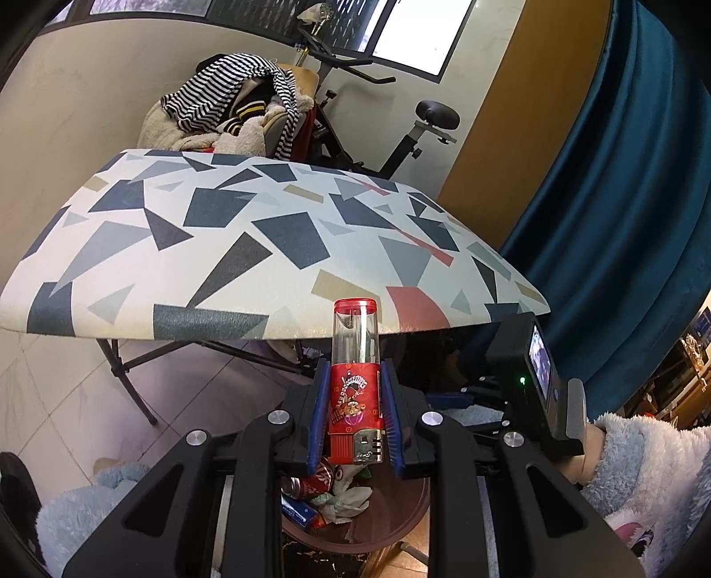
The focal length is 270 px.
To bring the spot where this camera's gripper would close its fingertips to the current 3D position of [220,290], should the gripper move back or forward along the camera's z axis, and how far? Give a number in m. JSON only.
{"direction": "forward", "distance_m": 0.128}

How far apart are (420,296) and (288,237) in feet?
0.660

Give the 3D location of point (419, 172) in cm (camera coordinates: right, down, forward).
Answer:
(35.4, -66.3, 134.3)

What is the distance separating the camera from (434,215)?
68.2 centimetres

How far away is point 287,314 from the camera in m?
0.268

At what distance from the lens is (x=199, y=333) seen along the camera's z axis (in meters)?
0.221

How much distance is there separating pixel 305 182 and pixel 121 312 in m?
0.479

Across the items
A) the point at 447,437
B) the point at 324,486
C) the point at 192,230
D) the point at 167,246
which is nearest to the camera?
the point at 447,437

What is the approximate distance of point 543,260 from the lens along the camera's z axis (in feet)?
2.196

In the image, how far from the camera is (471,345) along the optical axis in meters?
0.908

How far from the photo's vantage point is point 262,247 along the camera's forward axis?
336 millimetres

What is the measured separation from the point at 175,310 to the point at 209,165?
1.471 feet

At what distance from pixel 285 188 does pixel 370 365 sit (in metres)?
0.483

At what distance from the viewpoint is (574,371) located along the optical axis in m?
0.429

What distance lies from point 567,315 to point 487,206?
0.487m

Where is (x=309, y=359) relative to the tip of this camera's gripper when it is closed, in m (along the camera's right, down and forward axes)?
(-0.085, 0.086, 0.381)

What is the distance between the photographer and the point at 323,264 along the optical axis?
35.1cm

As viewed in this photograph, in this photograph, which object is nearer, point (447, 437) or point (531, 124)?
point (447, 437)

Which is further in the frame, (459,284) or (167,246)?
(459,284)

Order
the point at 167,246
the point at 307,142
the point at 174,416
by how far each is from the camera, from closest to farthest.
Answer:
the point at 167,246 → the point at 174,416 → the point at 307,142

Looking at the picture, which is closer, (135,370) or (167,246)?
(167,246)

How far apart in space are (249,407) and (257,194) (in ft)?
1.699

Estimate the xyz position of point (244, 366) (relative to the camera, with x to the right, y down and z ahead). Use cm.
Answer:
(-31.4, 20.3, 72.3)

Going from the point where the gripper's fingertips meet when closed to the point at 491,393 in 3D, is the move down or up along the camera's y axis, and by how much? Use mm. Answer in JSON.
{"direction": "down", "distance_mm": 62}

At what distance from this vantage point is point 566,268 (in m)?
0.497

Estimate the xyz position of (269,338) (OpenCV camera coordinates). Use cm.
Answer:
(-8.0, 4.0, 25.0)

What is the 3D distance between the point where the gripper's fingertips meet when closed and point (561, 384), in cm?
17.7
